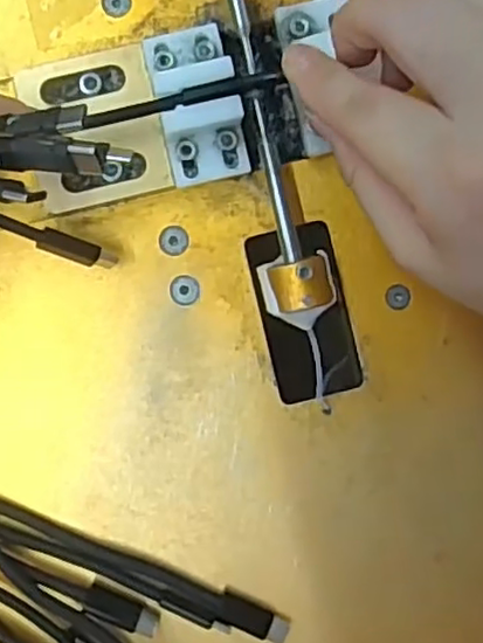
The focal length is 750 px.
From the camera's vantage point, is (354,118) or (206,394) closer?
(354,118)

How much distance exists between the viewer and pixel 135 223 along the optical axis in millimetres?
256

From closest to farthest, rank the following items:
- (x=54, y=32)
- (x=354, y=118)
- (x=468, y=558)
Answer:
1. (x=354, y=118)
2. (x=54, y=32)
3. (x=468, y=558)

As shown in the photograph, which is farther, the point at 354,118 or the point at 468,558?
the point at 468,558

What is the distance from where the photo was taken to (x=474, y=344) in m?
0.268

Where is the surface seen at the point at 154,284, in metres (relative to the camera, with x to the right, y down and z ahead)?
(-0.030, -0.013, 0.259)

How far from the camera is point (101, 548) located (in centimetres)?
26.2

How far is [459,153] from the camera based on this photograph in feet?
0.580

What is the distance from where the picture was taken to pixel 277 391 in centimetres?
26.5

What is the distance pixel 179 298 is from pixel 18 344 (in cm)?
5.8

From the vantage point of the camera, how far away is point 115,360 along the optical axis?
0.851 ft

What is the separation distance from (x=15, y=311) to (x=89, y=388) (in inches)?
1.46

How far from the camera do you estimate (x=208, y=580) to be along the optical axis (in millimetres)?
267

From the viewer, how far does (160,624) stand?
0.870ft

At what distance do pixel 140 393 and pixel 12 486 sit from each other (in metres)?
0.054

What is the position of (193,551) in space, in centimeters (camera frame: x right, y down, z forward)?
(-1.7, 8.0, 26.6)

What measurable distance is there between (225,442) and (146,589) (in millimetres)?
56

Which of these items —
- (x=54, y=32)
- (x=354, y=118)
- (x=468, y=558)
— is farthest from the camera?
(x=468, y=558)

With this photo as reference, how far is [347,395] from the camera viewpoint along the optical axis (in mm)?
268

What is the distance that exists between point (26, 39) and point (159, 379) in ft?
0.417

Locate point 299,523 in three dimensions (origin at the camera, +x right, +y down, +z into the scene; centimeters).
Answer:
(2.0, 7.0, 26.9)

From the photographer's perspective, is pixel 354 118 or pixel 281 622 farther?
pixel 281 622

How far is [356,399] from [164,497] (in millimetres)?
75
